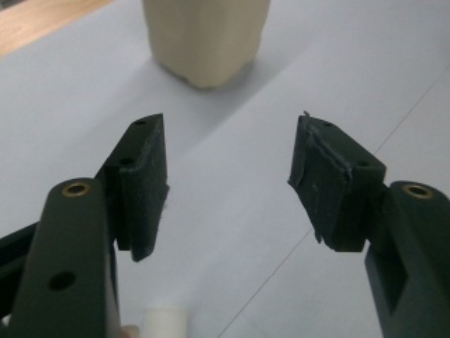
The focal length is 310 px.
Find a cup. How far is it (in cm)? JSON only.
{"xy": [210, 35], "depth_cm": 21.3}
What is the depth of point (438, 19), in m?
0.33
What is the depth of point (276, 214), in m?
0.21
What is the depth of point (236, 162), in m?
0.23
